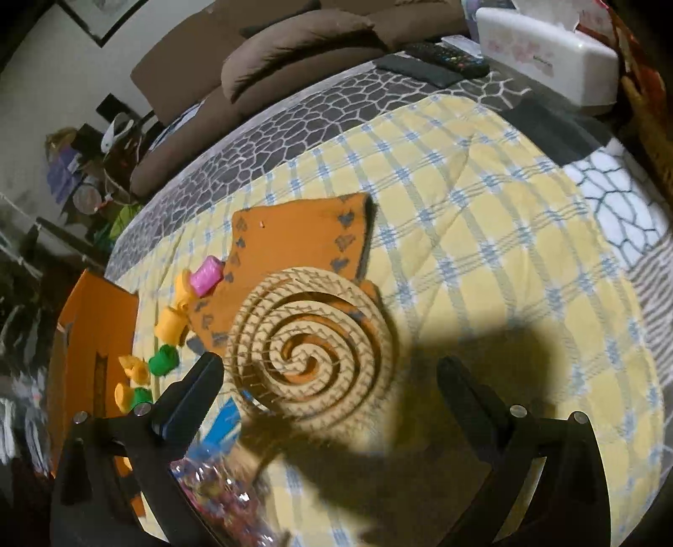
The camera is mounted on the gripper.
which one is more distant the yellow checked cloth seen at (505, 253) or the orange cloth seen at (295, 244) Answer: It's the orange cloth.
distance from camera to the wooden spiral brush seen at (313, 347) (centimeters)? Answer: Looks like 11.9 cm.
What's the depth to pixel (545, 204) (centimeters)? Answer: 12.0 cm or so.
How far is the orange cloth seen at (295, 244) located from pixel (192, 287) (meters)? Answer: About 0.104 m apart.
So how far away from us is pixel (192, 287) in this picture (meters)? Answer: That's 0.205 m.
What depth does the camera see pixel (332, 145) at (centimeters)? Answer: Somewhere near 23.7 cm.
